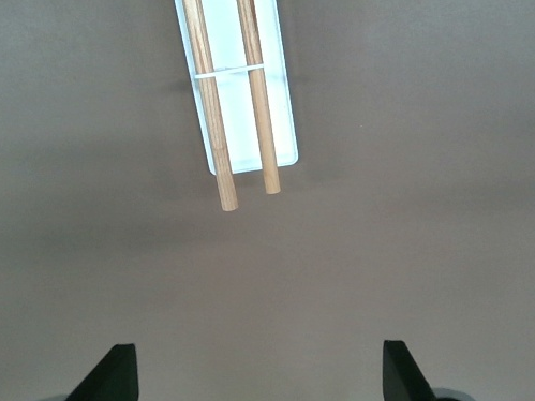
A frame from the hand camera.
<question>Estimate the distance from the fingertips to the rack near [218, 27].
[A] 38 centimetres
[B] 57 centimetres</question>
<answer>[A] 38 centimetres</answer>
